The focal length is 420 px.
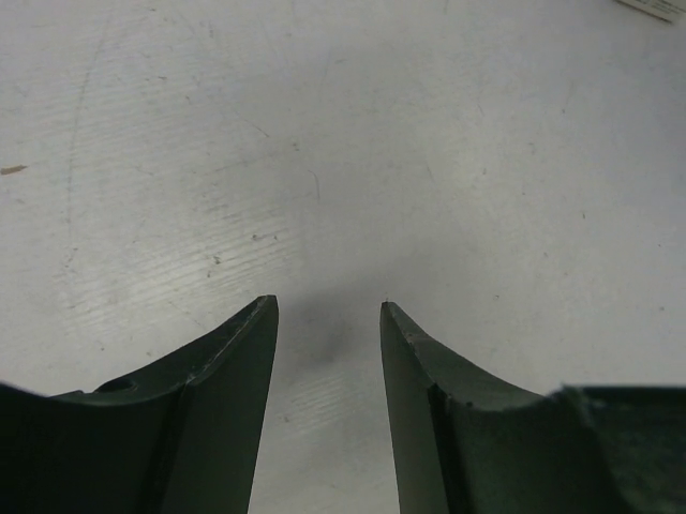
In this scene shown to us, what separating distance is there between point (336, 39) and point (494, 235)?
0.150 m

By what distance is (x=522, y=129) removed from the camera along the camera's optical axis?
263 millimetres

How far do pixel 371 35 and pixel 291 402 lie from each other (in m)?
0.218

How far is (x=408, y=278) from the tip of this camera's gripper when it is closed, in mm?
105

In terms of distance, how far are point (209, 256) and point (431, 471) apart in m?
0.187

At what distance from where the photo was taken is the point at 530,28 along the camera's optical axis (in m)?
0.269

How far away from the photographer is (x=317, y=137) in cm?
24.2

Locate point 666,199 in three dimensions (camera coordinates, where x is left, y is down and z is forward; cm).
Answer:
(-21.6, -4.1, 27.6)

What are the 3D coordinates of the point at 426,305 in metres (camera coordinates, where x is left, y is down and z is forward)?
(-0.049, 0.025, 0.245)

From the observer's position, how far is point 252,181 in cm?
23.4

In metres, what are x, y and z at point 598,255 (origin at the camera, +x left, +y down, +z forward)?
(-0.164, -0.004, 0.265)

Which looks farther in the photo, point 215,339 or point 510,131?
point 510,131

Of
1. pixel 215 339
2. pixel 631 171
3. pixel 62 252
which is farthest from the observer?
pixel 631 171

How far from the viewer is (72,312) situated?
0.703ft

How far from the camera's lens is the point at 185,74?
0.232 meters

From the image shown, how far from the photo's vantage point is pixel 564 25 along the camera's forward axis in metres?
0.273

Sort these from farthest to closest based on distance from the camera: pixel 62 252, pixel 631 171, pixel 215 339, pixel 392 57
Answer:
1. pixel 631 171
2. pixel 392 57
3. pixel 62 252
4. pixel 215 339

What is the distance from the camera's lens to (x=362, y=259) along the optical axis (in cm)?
24.1

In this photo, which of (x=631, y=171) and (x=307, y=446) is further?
(x=631, y=171)

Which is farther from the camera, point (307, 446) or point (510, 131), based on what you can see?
point (510, 131)

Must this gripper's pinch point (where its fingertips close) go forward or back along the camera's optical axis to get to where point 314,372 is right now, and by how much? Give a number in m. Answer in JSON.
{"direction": "forward", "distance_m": 0.082}

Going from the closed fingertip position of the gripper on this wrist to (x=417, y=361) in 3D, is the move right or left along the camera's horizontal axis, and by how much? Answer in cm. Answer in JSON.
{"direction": "right", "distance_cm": 2.1}

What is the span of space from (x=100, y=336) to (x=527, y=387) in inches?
9.52

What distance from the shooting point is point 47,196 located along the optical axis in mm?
216

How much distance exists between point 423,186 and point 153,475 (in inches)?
8.54

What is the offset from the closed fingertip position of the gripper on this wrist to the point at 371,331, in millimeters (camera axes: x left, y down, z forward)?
(-22, 22, 89)

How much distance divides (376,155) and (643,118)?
0.614ft
